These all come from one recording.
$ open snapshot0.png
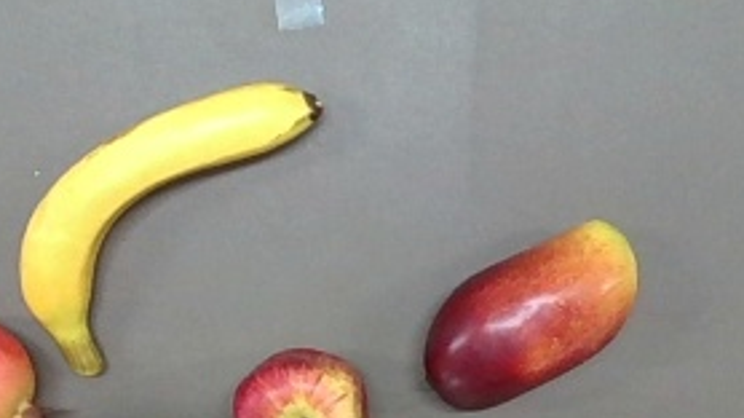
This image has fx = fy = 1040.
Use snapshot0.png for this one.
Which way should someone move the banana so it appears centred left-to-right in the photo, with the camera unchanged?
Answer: right
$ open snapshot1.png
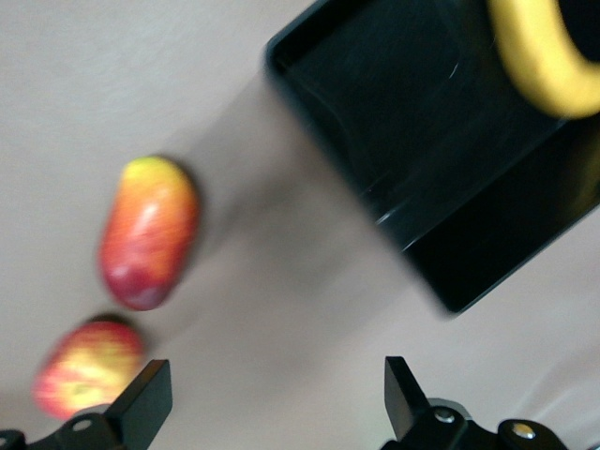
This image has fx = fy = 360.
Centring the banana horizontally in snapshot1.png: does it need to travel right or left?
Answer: left
